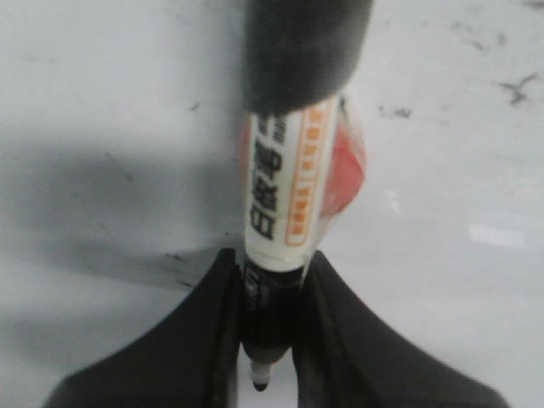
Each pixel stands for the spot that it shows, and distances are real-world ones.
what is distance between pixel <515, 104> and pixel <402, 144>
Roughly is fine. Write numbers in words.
twenty-five millimetres
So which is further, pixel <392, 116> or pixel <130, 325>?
pixel <130, 325>
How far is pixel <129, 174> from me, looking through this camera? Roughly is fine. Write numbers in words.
one hundred eighteen millimetres
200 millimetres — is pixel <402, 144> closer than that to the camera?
yes
